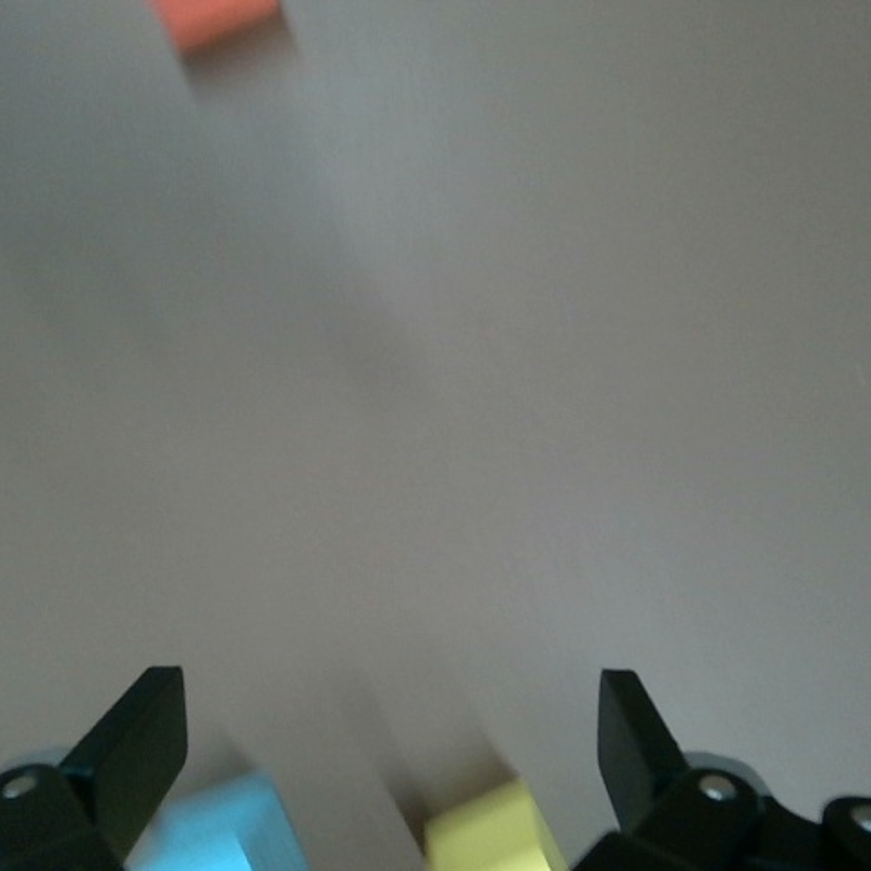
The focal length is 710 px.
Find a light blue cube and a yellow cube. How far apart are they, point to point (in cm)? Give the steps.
Light blue cube: pixel (213, 824), depth ≈ 33.6 cm
Yellow cube: pixel (496, 835), depth ≈ 35.6 cm
Gap in the image plane ≈ 13.9 cm
Depth gap = 35.6 - 33.6 = 2.0 cm
Total distance = √(gap in the image plane² + depth gap²) = √(13.9² + 2.0²) = 14.0 cm
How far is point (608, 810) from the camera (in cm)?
37.9
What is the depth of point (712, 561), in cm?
37.3
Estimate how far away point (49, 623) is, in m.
0.376
